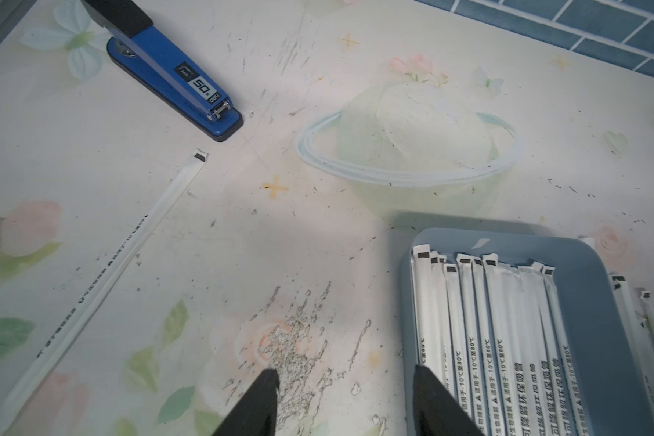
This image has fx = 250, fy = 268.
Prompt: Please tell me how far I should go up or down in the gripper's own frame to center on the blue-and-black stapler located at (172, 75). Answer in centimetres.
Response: 10.4 centimetres up

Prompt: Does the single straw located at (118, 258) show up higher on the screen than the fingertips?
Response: yes

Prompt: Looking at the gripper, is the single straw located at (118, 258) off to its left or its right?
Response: left

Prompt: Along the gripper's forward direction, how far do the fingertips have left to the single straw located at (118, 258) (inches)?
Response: 4.2 inches

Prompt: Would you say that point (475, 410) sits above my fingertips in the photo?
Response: no

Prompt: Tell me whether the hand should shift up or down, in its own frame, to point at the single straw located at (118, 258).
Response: down

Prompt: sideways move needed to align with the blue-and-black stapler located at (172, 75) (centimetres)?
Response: 14.7 centimetres to the left

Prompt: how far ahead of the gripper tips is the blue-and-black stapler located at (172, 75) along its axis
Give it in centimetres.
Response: 18.3 centimetres

